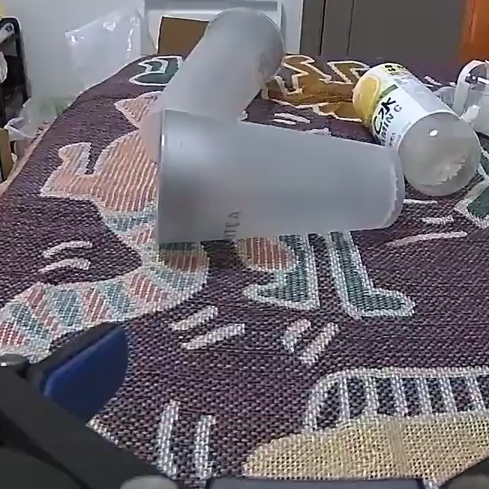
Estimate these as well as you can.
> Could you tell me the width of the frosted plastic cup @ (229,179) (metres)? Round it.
Approx. 0.06 m.
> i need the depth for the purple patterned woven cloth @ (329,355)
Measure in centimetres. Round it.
Approx. 28 cm.
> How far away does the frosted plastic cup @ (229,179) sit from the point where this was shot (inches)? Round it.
Approx. 12 in.
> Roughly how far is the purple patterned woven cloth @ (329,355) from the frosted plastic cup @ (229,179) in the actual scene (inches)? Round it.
Approx. 4 in.
